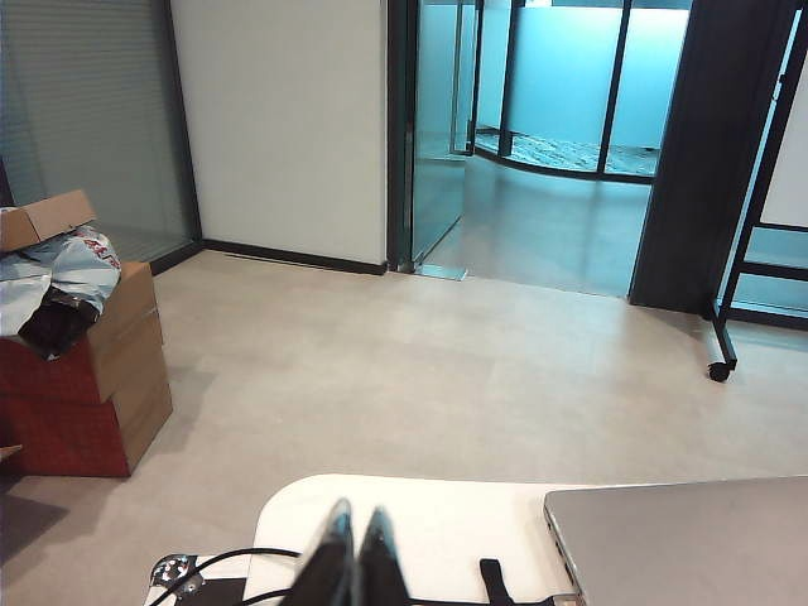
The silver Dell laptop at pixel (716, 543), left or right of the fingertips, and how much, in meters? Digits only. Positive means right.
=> 0.21
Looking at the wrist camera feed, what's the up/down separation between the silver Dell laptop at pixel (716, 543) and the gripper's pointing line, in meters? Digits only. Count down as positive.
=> 0.24
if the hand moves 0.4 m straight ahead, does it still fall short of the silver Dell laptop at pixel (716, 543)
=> no
